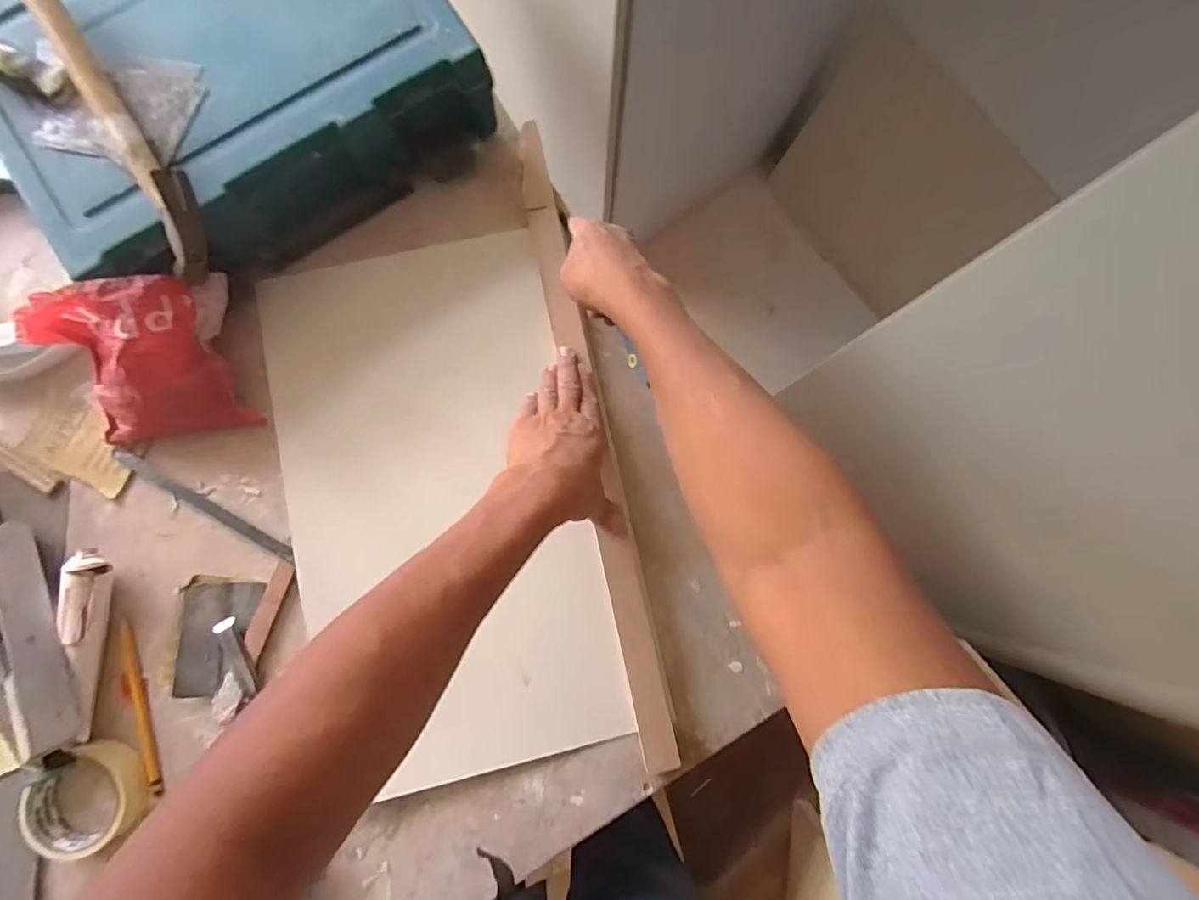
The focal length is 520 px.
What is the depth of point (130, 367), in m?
0.441
